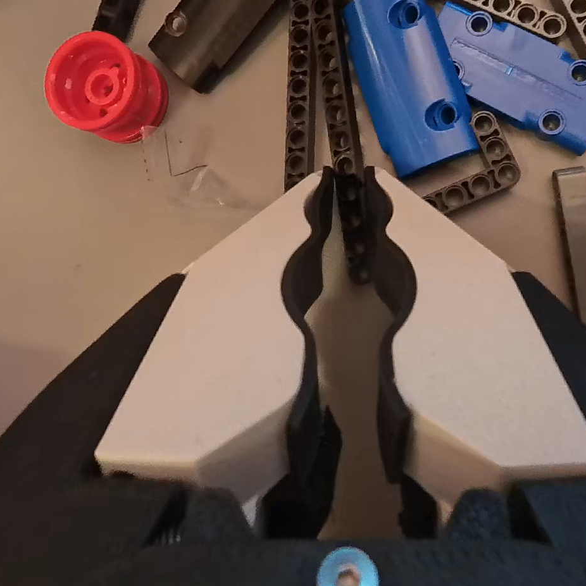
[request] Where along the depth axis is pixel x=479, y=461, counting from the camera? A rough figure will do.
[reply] 6 centimeters, roughly.
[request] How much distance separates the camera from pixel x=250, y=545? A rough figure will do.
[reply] Approximately 6 centimeters.
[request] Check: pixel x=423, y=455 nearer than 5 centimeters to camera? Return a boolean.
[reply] False
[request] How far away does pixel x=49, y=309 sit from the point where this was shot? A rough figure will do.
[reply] Roughly 19 centimeters from the viewpoint.
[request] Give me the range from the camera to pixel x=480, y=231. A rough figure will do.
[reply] Approximately 15 centimeters.
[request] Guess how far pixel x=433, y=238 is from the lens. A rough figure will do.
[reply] Somewhere near 10 centimeters.
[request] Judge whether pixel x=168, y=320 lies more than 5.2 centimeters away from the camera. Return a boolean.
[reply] True
